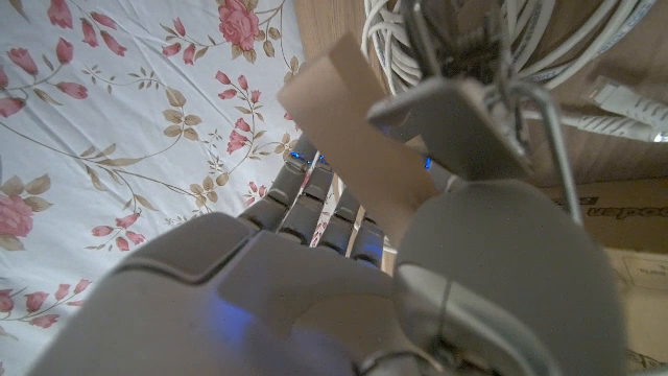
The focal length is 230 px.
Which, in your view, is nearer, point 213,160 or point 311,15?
point 311,15

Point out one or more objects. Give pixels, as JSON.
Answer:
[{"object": "wooden hanger", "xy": [344, 137]}, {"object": "cable coils", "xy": [533, 32]}]

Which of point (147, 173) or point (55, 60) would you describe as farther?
point (147, 173)

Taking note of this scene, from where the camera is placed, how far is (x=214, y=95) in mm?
343

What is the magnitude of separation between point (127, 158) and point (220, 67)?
0.17 metres

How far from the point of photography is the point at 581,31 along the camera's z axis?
0.13 m

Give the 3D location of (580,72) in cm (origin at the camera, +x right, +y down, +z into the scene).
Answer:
(15.3, -6.9, 14.1)

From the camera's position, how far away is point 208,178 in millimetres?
377

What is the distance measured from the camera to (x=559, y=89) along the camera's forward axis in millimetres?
152

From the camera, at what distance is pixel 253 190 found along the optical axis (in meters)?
0.43

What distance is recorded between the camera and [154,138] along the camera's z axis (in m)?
0.32

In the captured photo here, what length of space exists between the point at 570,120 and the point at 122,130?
448mm

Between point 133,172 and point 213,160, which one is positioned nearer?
point 133,172

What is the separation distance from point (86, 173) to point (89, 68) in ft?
0.38

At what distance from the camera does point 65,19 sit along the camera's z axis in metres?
0.24

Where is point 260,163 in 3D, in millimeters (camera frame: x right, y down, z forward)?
(-129, -52, 425)

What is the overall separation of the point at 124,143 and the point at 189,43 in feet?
0.48

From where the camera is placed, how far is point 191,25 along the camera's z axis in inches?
11.83
